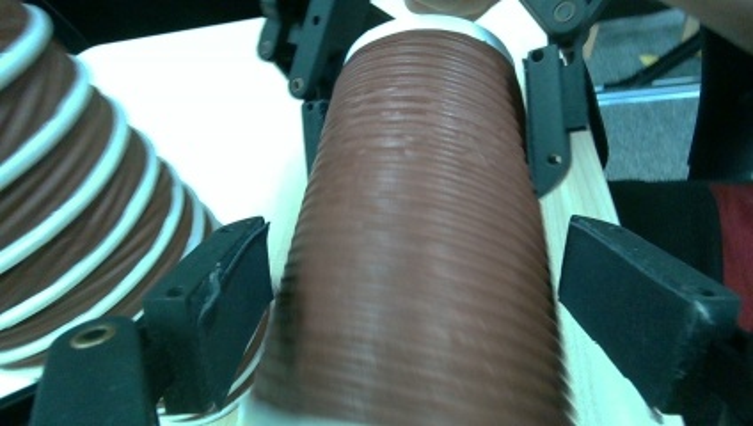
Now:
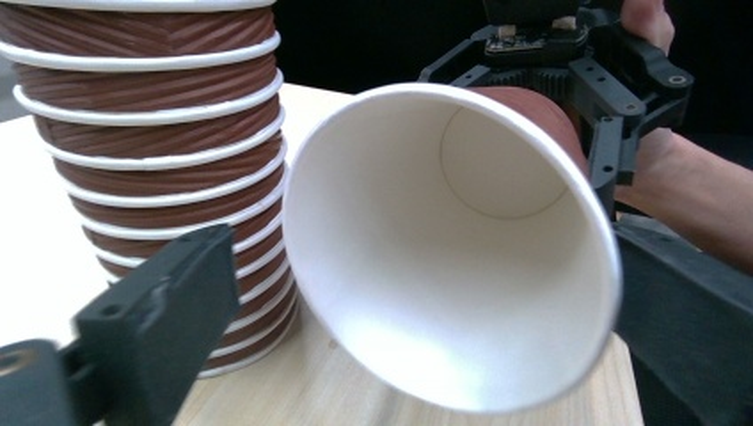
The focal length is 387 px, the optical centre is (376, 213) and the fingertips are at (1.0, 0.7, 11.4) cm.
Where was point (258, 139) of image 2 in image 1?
[127, 219]
